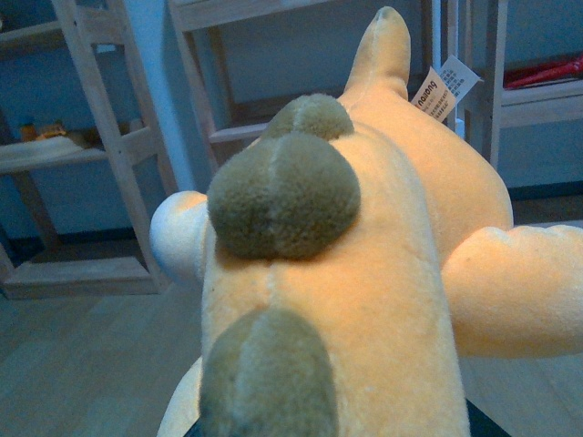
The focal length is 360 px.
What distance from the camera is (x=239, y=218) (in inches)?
2.47

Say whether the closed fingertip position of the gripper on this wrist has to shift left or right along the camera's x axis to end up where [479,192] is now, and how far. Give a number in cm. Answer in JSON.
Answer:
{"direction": "right", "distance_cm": 5.5}

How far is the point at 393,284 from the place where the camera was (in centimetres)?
6.7

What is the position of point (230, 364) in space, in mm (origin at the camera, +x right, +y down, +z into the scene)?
(-9, 21, 53)

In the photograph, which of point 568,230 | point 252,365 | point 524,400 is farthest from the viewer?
point 524,400

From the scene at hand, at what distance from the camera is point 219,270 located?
0.070 metres

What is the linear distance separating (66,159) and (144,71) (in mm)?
354

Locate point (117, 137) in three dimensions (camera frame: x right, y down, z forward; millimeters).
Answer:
(-470, -232, 977)

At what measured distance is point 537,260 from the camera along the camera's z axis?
0.106m

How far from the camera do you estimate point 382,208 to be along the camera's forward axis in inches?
2.82

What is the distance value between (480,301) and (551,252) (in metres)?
0.027

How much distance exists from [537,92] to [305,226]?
39.34 inches

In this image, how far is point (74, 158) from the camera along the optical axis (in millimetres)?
1060

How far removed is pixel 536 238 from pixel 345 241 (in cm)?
8.1

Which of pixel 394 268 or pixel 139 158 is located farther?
pixel 139 158

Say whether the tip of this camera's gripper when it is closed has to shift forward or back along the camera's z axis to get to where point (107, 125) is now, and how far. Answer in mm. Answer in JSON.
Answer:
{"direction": "forward", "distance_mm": 848}

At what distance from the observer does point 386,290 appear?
0.216 feet

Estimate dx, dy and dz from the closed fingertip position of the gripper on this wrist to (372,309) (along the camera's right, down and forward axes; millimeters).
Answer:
(6, -7, -37)

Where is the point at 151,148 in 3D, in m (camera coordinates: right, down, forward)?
(-0.454, -0.240, 1.172)

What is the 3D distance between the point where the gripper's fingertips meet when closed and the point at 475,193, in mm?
64

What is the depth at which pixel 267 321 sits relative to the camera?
0.058m

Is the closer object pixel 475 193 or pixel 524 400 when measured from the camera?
pixel 475 193

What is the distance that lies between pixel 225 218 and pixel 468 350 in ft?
0.303

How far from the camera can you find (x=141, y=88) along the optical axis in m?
1.104

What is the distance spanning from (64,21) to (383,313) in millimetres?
1089

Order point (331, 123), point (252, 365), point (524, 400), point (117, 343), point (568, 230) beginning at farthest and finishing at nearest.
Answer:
point (117, 343), point (524, 400), point (568, 230), point (331, 123), point (252, 365)

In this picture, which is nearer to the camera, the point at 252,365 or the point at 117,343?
the point at 252,365
